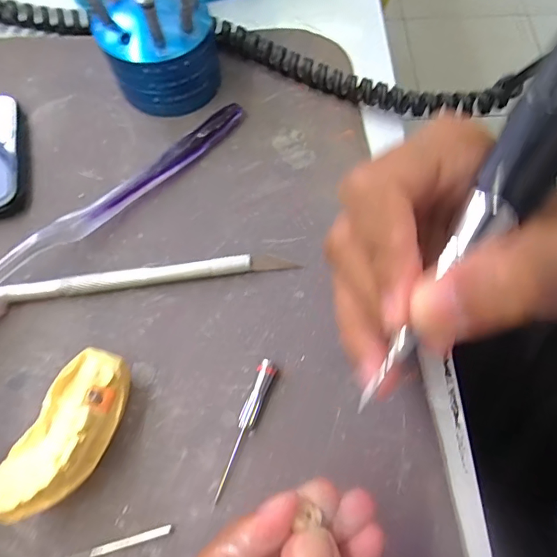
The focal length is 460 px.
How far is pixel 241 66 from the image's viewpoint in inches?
11.20

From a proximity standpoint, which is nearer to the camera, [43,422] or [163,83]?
[43,422]

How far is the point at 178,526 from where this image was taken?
18.1cm

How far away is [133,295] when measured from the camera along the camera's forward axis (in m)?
0.22

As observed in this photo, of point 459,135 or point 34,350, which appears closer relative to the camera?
point 459,135

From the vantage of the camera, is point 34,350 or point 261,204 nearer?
point 34,350

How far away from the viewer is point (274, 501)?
0.438ft

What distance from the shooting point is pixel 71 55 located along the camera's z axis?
0.29 m

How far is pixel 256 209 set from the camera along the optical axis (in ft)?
0.79

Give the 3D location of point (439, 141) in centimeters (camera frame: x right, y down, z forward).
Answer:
(5.0, -4.2, 14.0)

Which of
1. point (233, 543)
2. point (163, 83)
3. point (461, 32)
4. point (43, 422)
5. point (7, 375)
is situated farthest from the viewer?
point (461, 32)

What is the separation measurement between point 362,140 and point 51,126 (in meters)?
0.17

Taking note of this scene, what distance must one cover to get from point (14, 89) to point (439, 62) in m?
1.65

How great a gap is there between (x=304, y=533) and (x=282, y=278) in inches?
4.67

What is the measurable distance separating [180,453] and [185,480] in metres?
0.01

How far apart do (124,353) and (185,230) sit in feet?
0.22

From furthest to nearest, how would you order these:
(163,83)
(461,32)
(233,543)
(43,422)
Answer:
(461,32), (163,83), (43,422), (233,543)

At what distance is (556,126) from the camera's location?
12.4 centimetres

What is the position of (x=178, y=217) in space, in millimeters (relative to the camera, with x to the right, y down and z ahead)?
(-49, -31, 240)

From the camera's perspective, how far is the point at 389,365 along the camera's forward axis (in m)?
0.13

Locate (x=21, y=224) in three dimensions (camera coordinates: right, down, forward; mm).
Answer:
(-127, -26, 243)

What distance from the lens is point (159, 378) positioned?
206 mm

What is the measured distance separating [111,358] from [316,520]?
10.6 cm
